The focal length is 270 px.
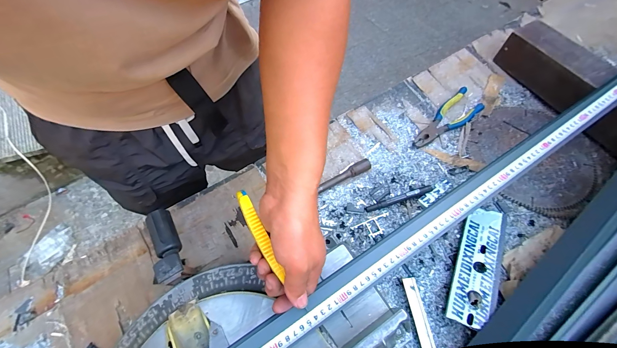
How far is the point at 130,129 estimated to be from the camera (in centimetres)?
44.6

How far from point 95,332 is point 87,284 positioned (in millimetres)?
80

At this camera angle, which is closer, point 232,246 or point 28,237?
point 232,246

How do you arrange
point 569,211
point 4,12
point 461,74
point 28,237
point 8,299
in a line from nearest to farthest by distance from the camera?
point 4,12 → point 8,299 → point 569,211 → point 461,74 → point 28,237

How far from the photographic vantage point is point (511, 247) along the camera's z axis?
0.483 metres

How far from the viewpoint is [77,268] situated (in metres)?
0.460

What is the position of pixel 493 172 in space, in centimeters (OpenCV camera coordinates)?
(28.3, -0.2, 41.0)

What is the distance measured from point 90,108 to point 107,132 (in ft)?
0.304

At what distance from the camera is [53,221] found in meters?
1.230

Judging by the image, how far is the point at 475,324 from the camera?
392 mm

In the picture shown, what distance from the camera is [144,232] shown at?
48.6 centimetres

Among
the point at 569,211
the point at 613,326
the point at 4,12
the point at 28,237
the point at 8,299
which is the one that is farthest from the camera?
the point at 28,237

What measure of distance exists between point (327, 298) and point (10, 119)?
1639mm

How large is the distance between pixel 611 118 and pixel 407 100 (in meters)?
0.382

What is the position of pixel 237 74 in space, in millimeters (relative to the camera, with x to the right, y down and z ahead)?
(-129, -179, 484)

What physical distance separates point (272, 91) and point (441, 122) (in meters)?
0.445

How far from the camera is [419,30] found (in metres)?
1.748

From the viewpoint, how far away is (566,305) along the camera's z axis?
0.383m

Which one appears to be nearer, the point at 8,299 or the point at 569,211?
the point at 8,299

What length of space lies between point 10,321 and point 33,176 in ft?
3.635

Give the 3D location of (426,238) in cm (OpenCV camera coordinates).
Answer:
(16.2, 8.9, 36.9)

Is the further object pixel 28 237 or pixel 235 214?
pixel 28 237

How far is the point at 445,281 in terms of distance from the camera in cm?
45.0
